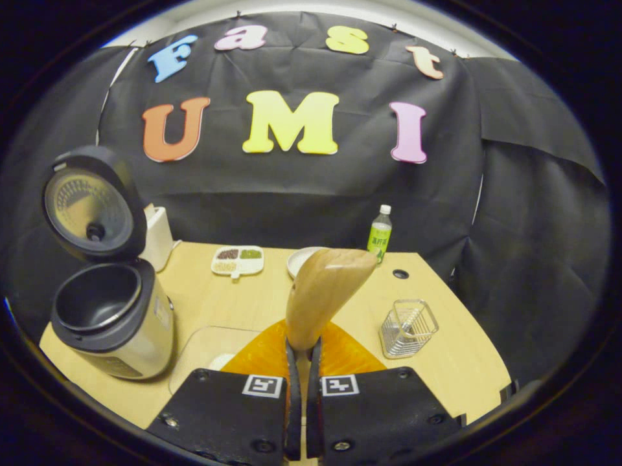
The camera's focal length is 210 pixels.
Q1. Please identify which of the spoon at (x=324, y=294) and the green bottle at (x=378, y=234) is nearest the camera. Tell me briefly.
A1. Looks like the spoon.

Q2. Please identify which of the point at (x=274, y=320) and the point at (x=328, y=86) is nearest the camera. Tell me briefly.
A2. Looks like the point at (x=274, y=320).

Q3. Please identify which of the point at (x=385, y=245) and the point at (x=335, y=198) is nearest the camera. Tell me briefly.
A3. Looks like the point at (x=385, y=245).

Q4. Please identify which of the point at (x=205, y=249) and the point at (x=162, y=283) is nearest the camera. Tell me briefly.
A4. Looks like the point at (x=162, y=283).

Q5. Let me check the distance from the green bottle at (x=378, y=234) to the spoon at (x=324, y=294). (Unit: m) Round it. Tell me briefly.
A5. Roughly 0.55 m in a straight line.

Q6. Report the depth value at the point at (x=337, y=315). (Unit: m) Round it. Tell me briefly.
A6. 0.43 m from the camera.

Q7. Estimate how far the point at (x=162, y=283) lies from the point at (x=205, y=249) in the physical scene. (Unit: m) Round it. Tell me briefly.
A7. 0.23 m

